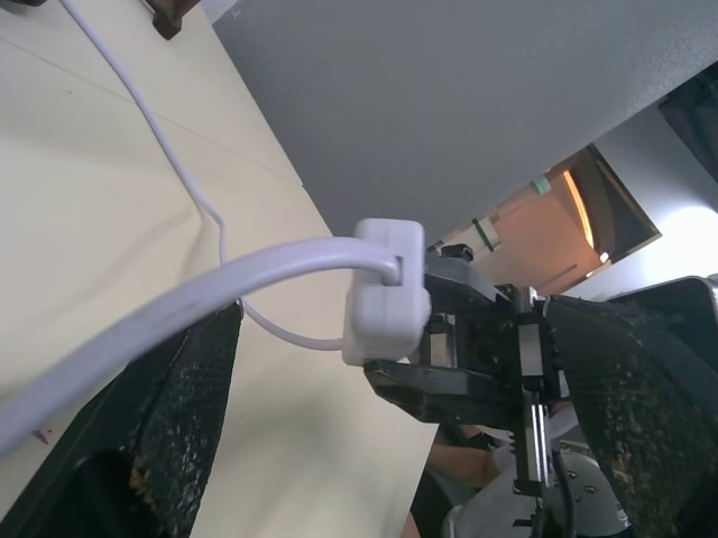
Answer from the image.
Please tell me the depth of pixel (365, 488) as seen from the camera. -> approx. 0.325 meters
Measure how much further back pixel (112, 270) is relative to pixel (63, 344). -> approx. 0.046 meters
Camera distance of pixel (70, 295)? -> approx. 0.188 meters
Where along the depth axis is pixel (560, 521), counting from the camera? -> approx. 0.238 meters
How far away from the viewer does pixel (377, 519) sit? -> approx. 0.317 meters
What's the depth of pixel (691, 405) in this frame? -> approx. 0.059 meters
